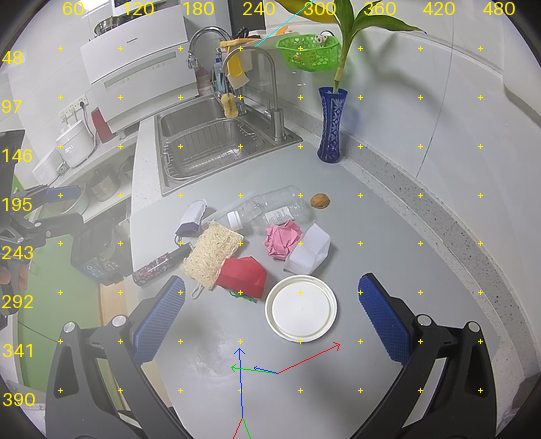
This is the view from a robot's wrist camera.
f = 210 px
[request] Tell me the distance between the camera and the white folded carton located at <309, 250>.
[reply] roughly 285 mm
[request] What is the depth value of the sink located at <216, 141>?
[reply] roughly 756 mm
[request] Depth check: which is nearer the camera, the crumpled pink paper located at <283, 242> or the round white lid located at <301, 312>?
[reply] the round white lid
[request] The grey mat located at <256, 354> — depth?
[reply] roughly 233 mm
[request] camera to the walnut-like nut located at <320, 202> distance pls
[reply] roughly 380 mm
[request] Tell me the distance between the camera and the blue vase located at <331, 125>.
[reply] roughly 402 mm
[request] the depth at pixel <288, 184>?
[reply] roughly 434 mm
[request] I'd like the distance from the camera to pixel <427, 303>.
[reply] roughly 241 mm
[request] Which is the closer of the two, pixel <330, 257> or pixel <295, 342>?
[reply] pixel <295, 342>
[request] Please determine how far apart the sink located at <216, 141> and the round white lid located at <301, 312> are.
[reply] roughly 703 mm
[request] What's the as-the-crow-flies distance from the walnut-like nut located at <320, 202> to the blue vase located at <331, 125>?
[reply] roughly 176 mm
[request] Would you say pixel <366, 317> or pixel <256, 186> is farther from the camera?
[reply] pixel <256, 186>
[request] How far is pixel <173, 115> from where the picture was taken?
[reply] roughly 907 mm
